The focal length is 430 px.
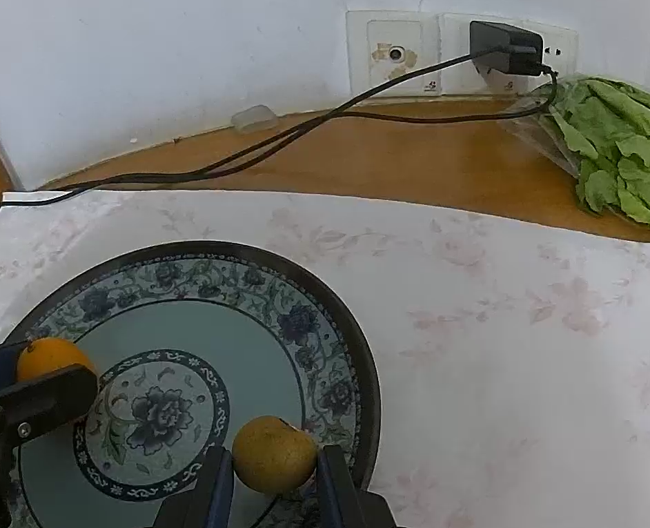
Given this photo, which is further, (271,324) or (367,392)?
(271,324)

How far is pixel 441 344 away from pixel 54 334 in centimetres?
17.8

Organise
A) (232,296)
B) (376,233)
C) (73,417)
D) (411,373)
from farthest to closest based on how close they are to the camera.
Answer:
(376,233) > (232,296) > (411,373) > (73,417)

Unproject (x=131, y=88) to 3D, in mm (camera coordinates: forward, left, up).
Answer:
(321, 158, 160)

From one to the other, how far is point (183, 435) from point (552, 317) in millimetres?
169

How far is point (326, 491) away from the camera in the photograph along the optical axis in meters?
0.09

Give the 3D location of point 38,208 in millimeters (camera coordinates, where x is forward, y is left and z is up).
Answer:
(293, 230, 57)

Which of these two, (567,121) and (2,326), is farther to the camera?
(567,121)

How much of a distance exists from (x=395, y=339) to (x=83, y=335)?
0.468ft

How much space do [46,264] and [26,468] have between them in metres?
0.15

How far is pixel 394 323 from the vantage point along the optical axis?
182mm

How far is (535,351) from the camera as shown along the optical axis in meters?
0.17

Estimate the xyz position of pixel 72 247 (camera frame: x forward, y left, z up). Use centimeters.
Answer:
(24.6, 16.3, 1.8)

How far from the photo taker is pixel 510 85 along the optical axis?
38.7 cm

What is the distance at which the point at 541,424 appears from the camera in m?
0.14

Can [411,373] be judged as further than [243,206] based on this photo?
No

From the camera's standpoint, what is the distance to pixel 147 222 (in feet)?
0.85

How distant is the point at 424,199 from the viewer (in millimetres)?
260

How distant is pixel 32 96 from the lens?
0.29 m

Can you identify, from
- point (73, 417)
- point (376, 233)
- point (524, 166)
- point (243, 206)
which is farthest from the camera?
point (524, 166)

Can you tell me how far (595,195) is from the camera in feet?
0.83

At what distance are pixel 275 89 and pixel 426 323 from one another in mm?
268

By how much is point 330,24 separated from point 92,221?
253 millimetres
